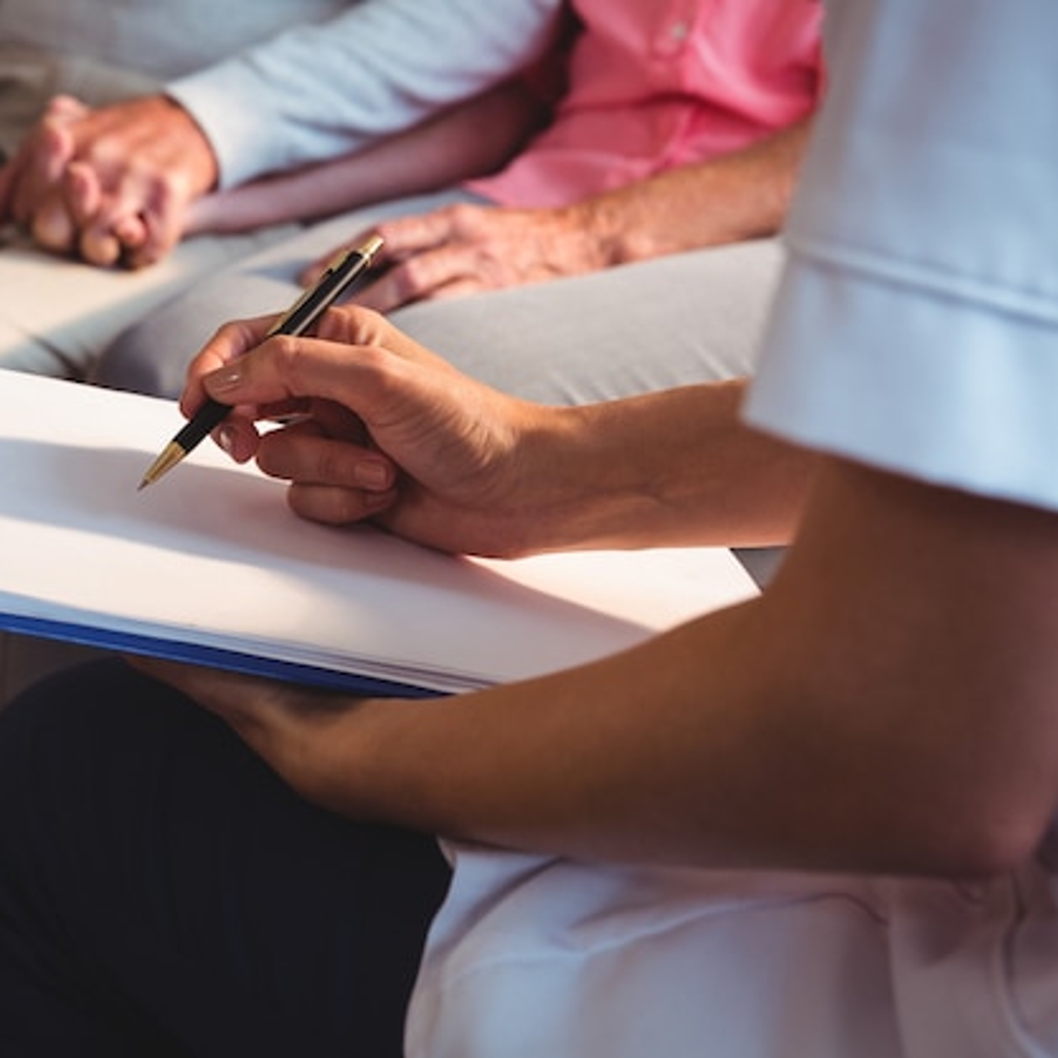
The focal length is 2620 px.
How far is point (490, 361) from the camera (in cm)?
102.8
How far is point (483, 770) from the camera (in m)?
0.703
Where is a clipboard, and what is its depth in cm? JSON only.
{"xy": [224, 549], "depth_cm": 81.3}
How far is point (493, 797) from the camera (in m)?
0.699
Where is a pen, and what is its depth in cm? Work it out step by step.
Location: (285, 326)
Opposite edges: (138, 490), (374, 237)
Apparent span = sqrt((374 - 138)^2 + (490 - 237)^2) = 346 px
Physical span: about 11.4 cm
Depth = focal length * physical span / apparent span = 2620 * 11.4 / 346 = 86.3 cm
